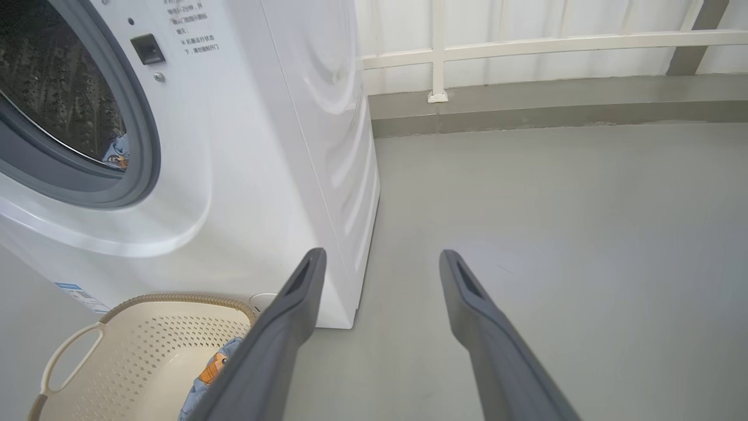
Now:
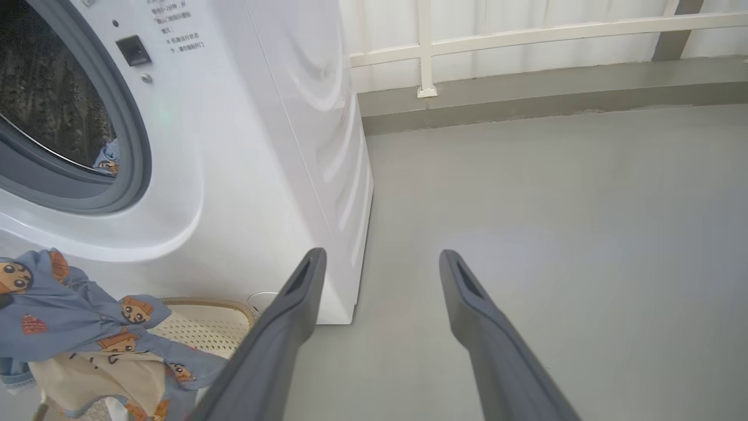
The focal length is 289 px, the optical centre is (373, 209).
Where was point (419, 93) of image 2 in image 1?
[430, 98]
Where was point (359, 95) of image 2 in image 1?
[369, 97]
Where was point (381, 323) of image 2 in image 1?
[382, 329]
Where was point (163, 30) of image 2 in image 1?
[179, 31]
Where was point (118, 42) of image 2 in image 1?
[132, 40]
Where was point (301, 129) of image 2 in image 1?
[311, 133]
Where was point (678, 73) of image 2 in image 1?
[693, 89]
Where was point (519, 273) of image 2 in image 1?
[524, 286]
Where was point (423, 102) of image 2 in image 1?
[434, 107]
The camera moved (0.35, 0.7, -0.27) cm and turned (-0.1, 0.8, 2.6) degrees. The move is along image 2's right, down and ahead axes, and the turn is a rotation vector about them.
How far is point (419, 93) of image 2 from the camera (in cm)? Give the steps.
In image 1: (430, 98)
Lens distortion: small
With the camera's turn undone = (430, 98) rotated by (0.1, -0.8, -2.6) degrees = (421, 95)
Disparity in x = 421 - 419 = 2 px, too small to triangulate
Depth by eye ≈ 83.5 cm
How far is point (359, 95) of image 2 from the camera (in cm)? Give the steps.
In image 1: (369, 97)
Lens distortion: small
With the camera's turn undone = (369, 97) rotated by (0.1, -0.8, -2.6) degrees = (360, 97)
Disparity in y = 97 - 95 = 2 px, too small to triangulate
Depth by eye ≈ 91.9 cm
